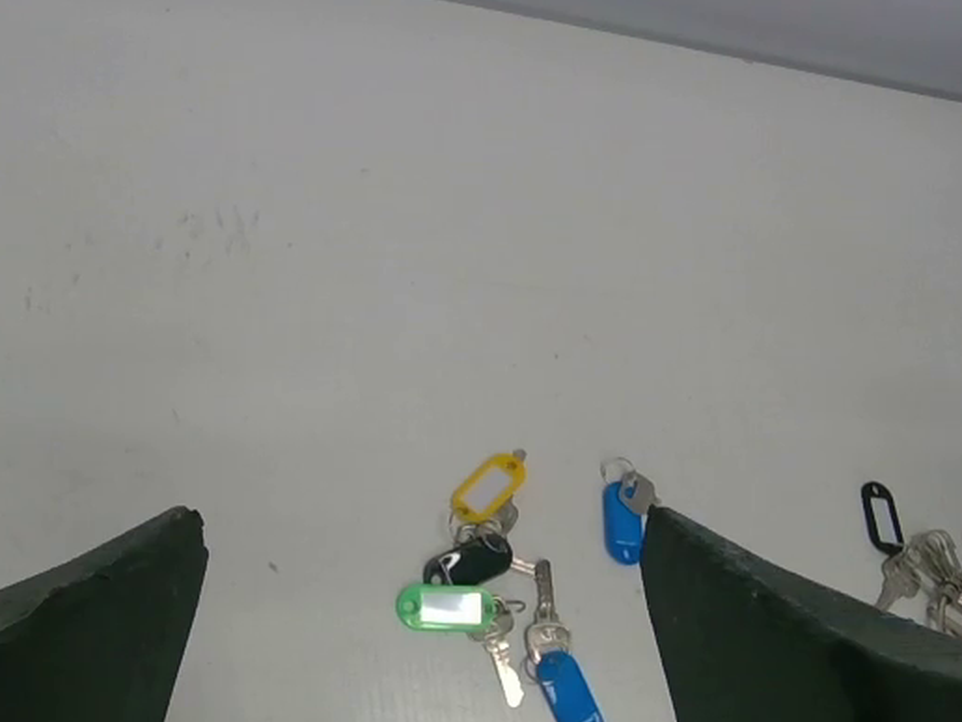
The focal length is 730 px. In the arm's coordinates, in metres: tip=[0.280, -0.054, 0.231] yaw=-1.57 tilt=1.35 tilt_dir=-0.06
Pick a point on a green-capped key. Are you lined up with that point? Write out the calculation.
Green-capped key: pixel (429, 609)
Where the gripper would land, going straight down: (301, 669)
Error right in the image ≈ 0.059 m
Error up in the image ≈ 0.031 m
Image right, in the arm's axes = (cos(yaw), sin(yaw)) = (cos(-1.57), sin(-1.57)) = (0.001, -1.000)
Image up, in the arm's axes = (-sin(yaw), cos(yaw)) = (1.000, 0.001)
Move = error right · image right + error up · image up = 0.059 · (0.001, -1.000) + 0.031 · (1.000, 0.001) = (0.031, -0.059) m
Goal = tip + move = (0.280, -0.054) + (0.031, -0.059) = (0.311, -0.113) m
Distance to move = √(0.031² + (-0.059)²) = 0.067 m
Lined up (within 0.02 m)? 0.067 ≥ 0.02, so no
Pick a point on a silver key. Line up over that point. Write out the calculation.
Silver key: pixel (494, 642)
Where the gripper would land, going straight down: (301, 669)
Error right in the image ≈ 0.094 m
Error up in the image ≈ 0.017 m
Image right, in the arm's axes = (cos(yaw), sin(yaw)) = (cos(-1.57), sin(-1.57)) = (0.001, -1.000)
Image up, in the arm's axes = (-sin(yaw), cos(yaw)) = (1.000, 0.001)
Move = error right · image right + error up · image up = 0.094 · (0.001, -1.000) + 0.017 · (1.000, 0.001) = (0.017, -0.094) m
Goal = tip + move = (0.280, -0.054) + (0.017, -0.094) = (0.297, -0.148) m
Distance to move = √(0.017² + (-0.094)²) = 0.096 m
Lined up before the move (within 0.02 m)? 0.096 ≥ 0.02, so no
